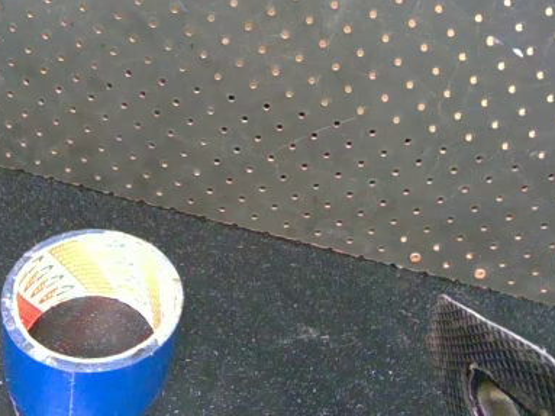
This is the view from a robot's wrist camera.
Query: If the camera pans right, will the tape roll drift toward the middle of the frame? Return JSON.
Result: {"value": "no"}
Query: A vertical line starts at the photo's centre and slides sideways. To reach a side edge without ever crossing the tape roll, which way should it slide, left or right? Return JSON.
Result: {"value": "right"}
